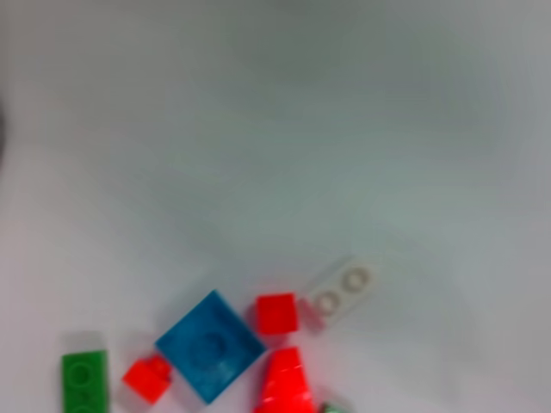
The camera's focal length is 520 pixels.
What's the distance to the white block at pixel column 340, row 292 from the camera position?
The white block at pixel column 340, row 292 has a depth from the camera of 21.5 centimeters.

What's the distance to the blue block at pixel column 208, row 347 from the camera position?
The blue block at pixel column 208, row 347 has a depth from the camera of 20.6 centimeters.

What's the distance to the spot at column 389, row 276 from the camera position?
The spot at column 389, row 276 has a depth from the camera of 22.7 centimeters.

